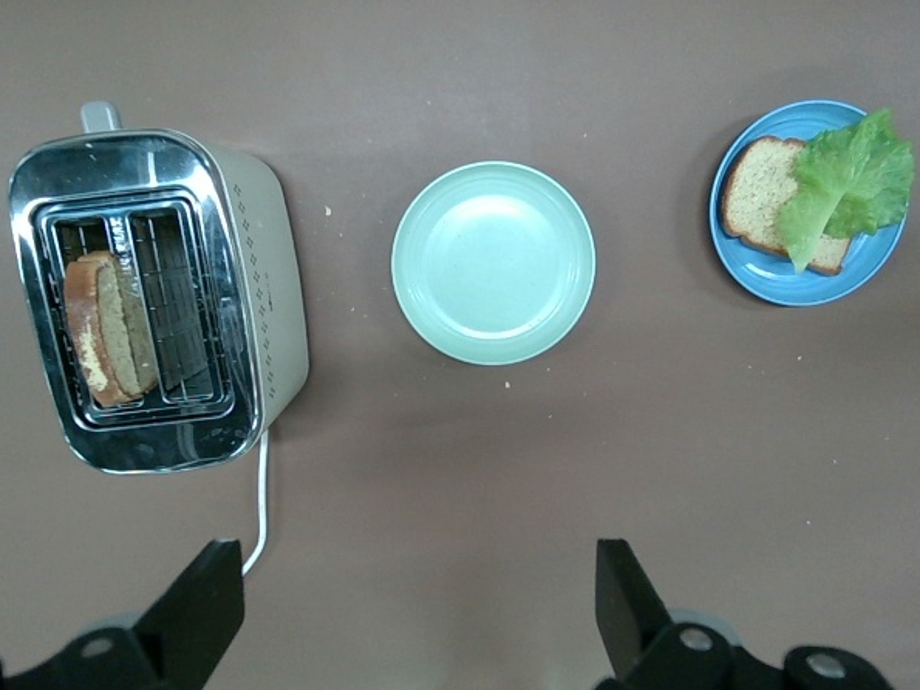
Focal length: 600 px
What's the distance to the toaster at pixel (x=262, y=290) from the camera position (cm)?

46.6 cm

What is the two-direction offset between the gripper axis and the toaster at pixel (x=262, y=290) (cm)?

left by 14.4 cm, up by 6.3 cm

